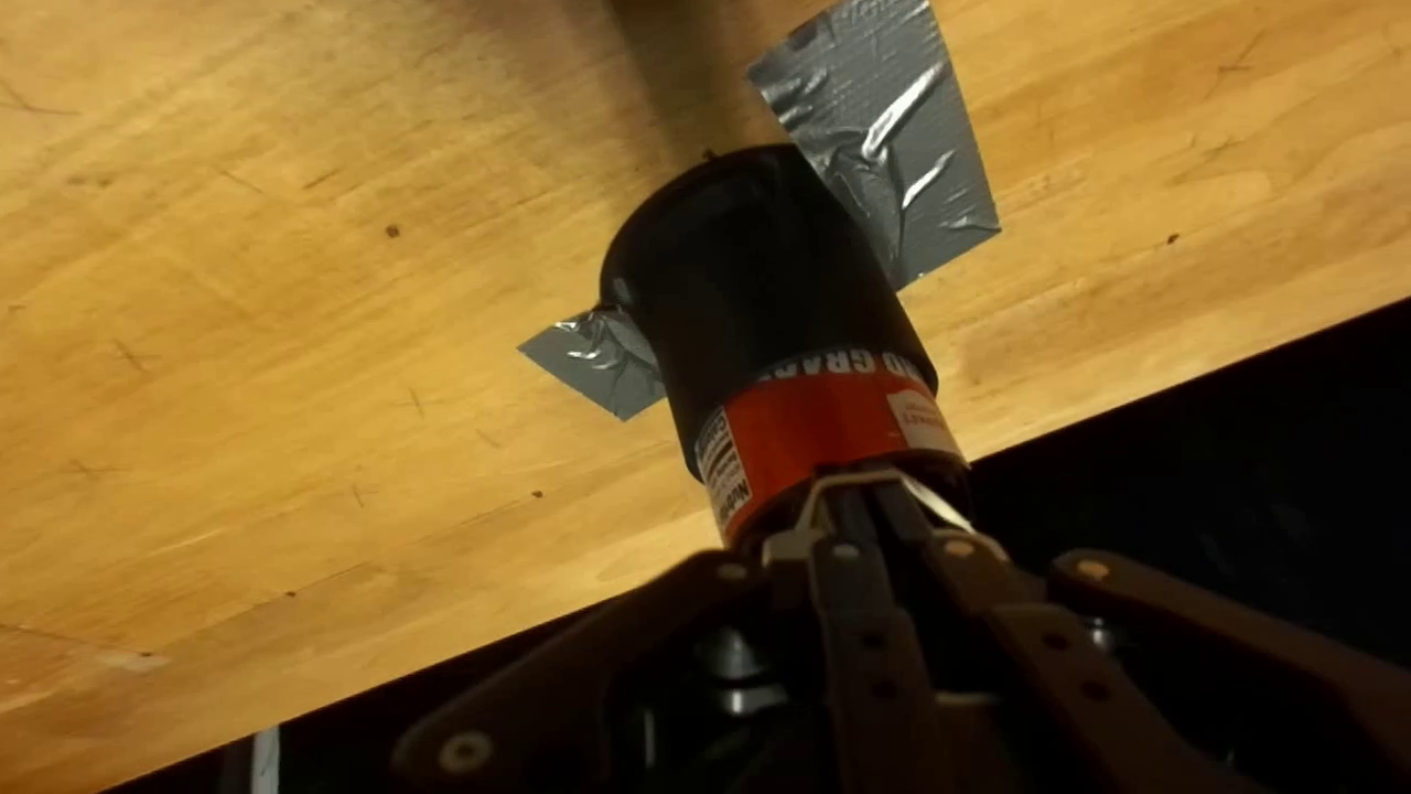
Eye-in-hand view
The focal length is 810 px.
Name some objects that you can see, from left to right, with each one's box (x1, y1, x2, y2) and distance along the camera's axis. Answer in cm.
silver duct tape: [518, 308, 665, 420]; 30.7 cm
black cylindrical container: [601, 146, 965, 547]; 22.2 cm
silver duct tape: [748, 0, 1000, 290]; 23.8 cm

